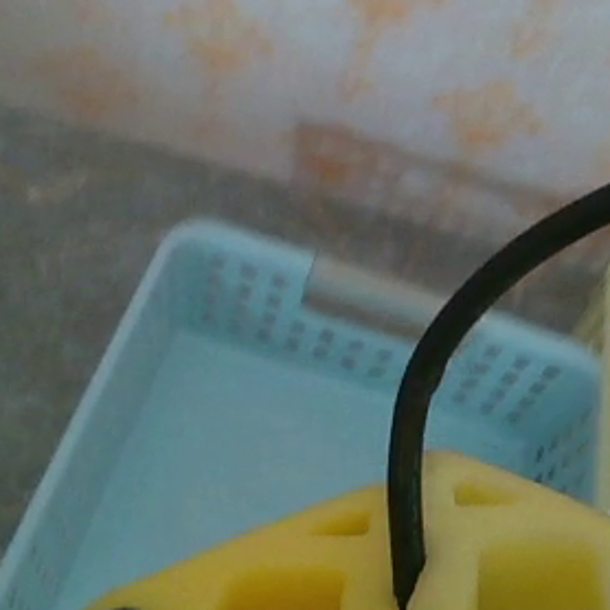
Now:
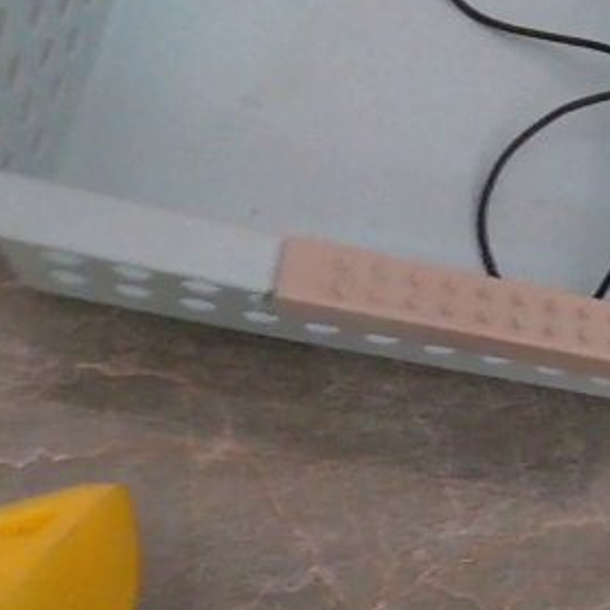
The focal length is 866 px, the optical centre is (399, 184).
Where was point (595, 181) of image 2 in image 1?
out of view
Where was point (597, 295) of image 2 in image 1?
out of view
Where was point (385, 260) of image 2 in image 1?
out of view
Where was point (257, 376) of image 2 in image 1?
out of view
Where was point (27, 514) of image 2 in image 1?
on the gripper
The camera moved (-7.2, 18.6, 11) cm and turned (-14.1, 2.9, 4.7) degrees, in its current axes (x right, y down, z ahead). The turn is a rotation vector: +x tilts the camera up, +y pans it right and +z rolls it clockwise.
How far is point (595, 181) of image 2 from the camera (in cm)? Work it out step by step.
In image 1: out of view, so can't triangulate
Estimated depth ≈ 26.5 cm
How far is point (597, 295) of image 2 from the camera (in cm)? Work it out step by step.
In image 1: out of view, so can't triangulate
Estimated depth ≈ 24.2 cm
